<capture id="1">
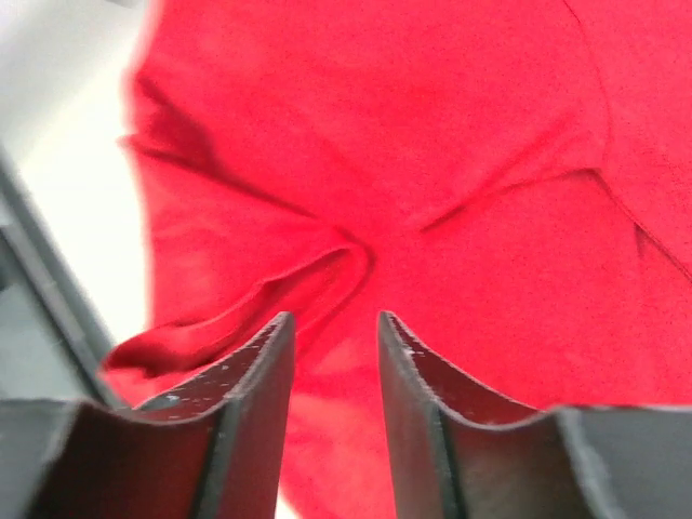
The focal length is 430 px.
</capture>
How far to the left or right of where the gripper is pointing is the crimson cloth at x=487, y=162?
It's 7.3 centimeters to the right.
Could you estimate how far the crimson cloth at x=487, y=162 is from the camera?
Approximately 20.6 centimeters.
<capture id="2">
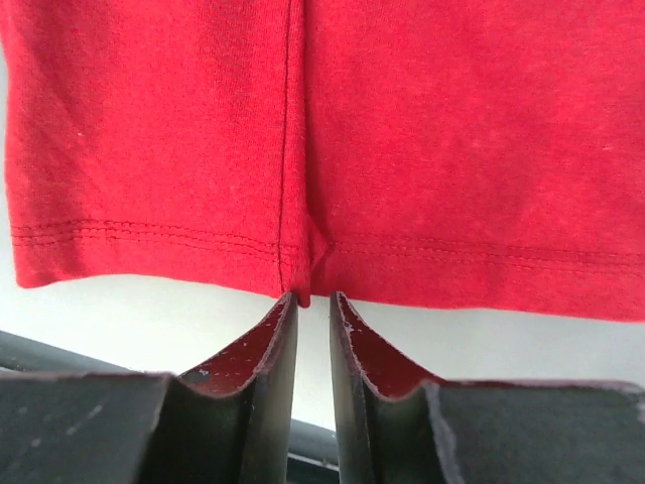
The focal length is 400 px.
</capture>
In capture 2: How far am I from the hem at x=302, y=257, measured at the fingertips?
It's 1.6 centimeters.
